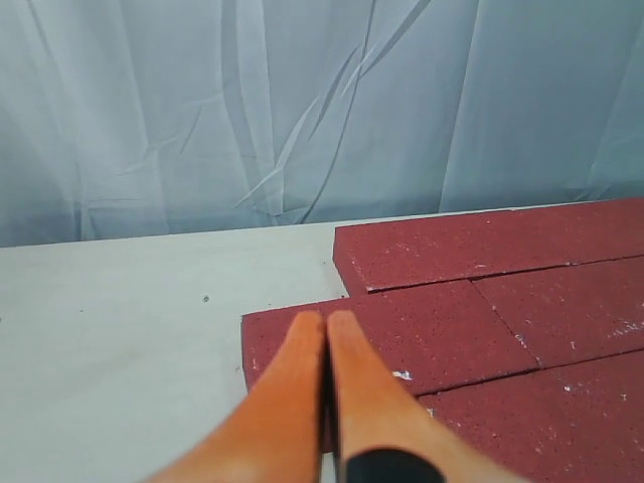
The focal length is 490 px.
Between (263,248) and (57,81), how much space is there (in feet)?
0.976

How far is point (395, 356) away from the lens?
1.376 ft

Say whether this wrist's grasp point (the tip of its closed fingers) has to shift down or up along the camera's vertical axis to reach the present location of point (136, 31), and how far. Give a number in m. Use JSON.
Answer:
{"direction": "up", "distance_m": 0.234}

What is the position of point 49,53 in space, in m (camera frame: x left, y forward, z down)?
(0.290, 0.536, -0.176)

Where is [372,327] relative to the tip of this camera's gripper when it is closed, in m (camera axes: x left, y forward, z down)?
(-0.045, 0.327, 0.067)

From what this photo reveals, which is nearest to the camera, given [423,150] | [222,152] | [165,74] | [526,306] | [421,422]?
[421,422]

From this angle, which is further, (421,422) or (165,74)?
(165,74)

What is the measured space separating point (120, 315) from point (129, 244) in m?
0.130

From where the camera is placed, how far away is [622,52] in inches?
25.93

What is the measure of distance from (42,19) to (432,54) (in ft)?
1.433

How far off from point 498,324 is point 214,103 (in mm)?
402

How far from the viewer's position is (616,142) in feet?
2.421

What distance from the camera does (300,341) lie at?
0.324 feet

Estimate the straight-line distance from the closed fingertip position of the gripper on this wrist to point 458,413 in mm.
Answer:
298

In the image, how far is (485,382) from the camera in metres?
0.403

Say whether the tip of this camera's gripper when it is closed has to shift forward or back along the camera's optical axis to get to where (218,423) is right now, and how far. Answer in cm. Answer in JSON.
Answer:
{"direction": "forward", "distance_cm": 29.3}

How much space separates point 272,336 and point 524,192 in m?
0.496

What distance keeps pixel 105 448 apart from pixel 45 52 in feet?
1.326

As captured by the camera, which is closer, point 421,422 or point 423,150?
point 421,422

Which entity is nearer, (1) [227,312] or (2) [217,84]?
(1) [227,312]

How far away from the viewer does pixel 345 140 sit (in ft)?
2.167

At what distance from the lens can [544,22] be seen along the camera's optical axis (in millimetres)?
616

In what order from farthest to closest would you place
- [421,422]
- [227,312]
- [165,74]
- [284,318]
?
[165,74]
[227,312]
[284,318]
[421,422]

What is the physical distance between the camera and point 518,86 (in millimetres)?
656

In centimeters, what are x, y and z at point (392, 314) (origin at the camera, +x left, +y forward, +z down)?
(-6.7, 46.4, 9.0)

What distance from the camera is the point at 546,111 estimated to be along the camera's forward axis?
0.683 m

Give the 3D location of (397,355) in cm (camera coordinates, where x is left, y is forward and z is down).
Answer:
(-6.5, 42.1, 11.6)
